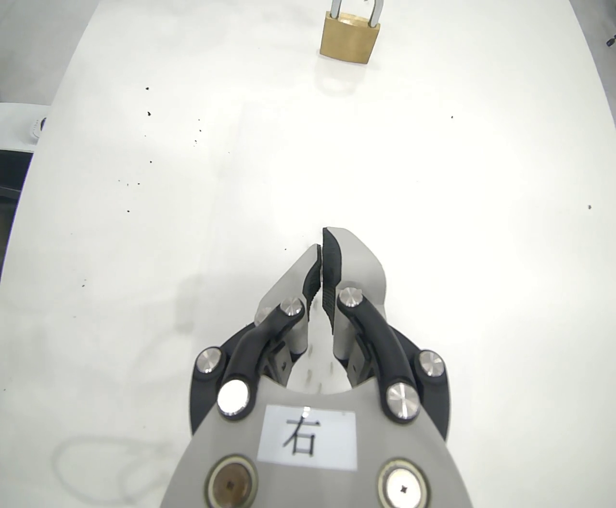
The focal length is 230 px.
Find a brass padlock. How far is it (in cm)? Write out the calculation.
Position in the image: (349, 37)
Edges: (324, 25), (378, 32)
Size in pixels = sqrt((378 - 324)**2 + (32 - 25)**2) = 54 px
True size ~ 4.3 cm
Depth = focal length * true size / size in pixels = 230 * 4.3 / 54 = 18.3 cm
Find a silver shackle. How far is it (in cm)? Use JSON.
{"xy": [334, 13], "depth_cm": 16.7}
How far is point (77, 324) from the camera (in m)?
0.131
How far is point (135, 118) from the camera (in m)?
0.162
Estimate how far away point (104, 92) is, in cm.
16.4
